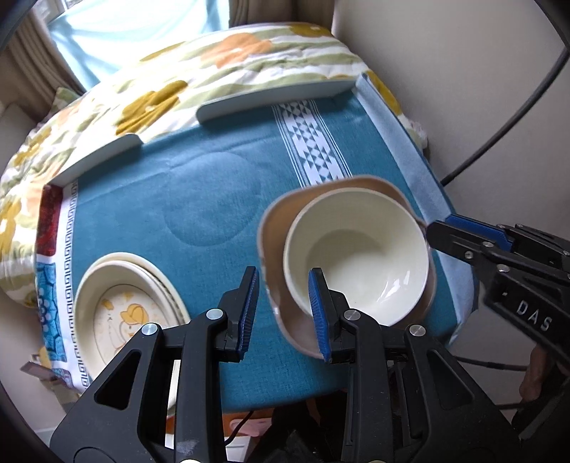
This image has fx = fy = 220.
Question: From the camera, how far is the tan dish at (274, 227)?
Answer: Depth: 16.8 cm.

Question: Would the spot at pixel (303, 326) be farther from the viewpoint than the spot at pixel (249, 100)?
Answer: no

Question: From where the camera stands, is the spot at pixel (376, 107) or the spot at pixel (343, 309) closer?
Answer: That's the spot at pixel (343, 309).

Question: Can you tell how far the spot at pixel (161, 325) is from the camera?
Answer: Estimated at 18.3 cm.

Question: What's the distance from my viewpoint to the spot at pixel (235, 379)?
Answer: Estimated at 18.3 cm.

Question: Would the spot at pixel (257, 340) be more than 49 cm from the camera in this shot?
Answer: no

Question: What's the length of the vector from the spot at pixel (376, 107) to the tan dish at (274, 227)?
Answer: About 24.2 cm.

